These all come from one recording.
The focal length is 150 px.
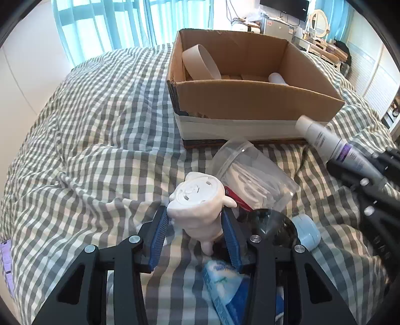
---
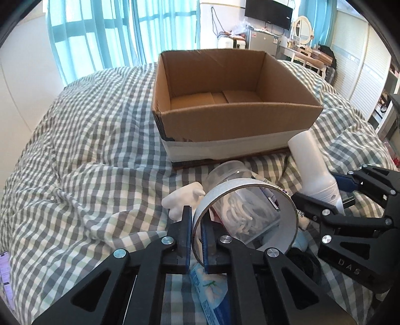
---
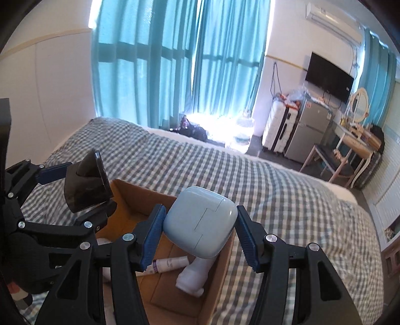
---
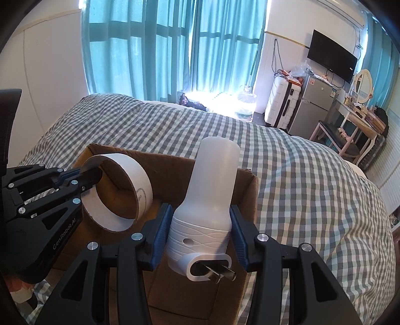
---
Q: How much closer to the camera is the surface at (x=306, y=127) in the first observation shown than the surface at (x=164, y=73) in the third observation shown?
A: 1.162 meters
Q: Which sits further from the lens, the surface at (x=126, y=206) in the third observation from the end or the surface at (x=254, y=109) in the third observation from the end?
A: the surface at (x=126, y=206) in the third observation from the end
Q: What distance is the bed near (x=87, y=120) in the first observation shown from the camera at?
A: approx. 0.218 meters
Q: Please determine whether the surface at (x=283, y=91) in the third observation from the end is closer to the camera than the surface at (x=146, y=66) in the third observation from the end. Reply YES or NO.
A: YES
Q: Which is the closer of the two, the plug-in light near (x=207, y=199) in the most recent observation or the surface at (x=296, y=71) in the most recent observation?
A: the plug-in light near (x=207, y=199) in the most recent observation
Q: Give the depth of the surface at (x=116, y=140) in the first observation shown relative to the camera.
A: approx. 0.209 meters
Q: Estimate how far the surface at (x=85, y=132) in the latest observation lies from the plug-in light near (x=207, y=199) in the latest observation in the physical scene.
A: approx. 0.421 meters
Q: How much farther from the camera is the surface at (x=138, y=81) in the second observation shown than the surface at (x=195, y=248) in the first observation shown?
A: 0.225 meters
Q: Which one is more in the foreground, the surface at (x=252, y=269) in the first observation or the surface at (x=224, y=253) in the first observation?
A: the surface at (x=252, y=269) in the first observation
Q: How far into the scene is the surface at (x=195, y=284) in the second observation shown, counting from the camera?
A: approx. 0.102 meters
